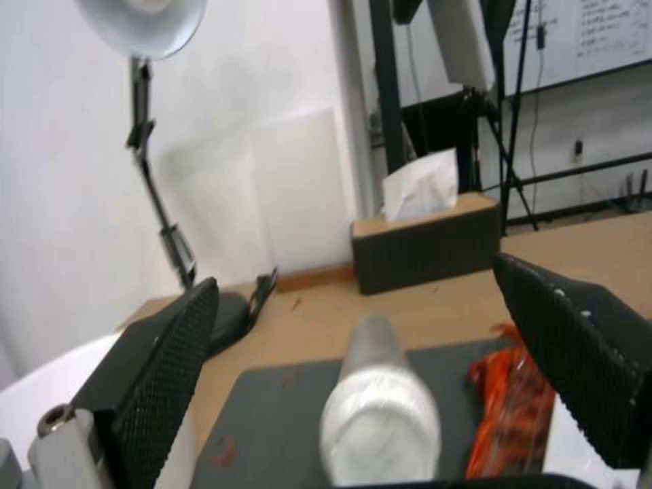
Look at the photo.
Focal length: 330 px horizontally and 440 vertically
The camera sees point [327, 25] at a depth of 54.9 cm.
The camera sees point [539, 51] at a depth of 210.9 cm.
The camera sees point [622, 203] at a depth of 248.1 cm.
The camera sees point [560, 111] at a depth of 237.8 cm.
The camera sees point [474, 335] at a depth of 40.2 cm.
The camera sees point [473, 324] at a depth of 42.0 cm.
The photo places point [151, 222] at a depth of 69.8 cm.
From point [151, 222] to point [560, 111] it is 275.8 cm.
